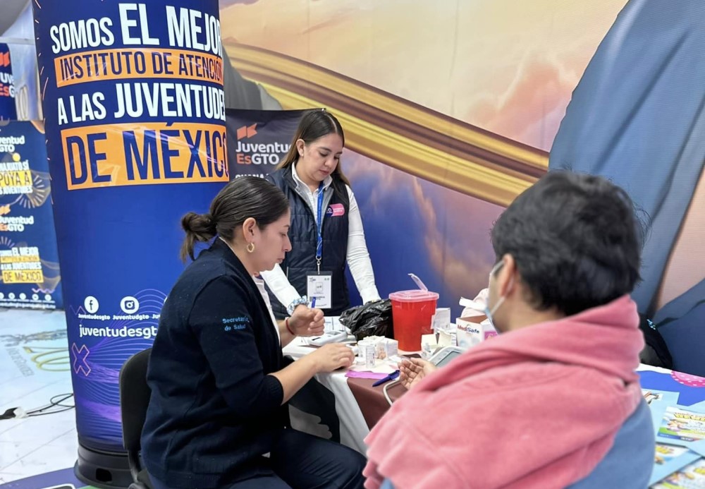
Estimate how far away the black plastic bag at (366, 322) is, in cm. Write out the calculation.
Opposite edges: (339, 319), (392, 319)
Actual size: about 20.8 cm
Apparent size = 392 - 339 = 53 px
Focal length: about 510 px
Depth = focal length * actual size / apparent size = 510 * 20.8 / 53 = 200.2 cm
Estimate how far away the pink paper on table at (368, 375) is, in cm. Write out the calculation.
Opposite edges: (345, 373), (386, 376)
Actual size: about 12.9 cm
Apparent size = sqrt((386 - 345)^2 + (376 - 373)^2) = 41 px
Depth = focal length * actual size / apparent size = 510 * 12.9 / 41 = 160.5 cm
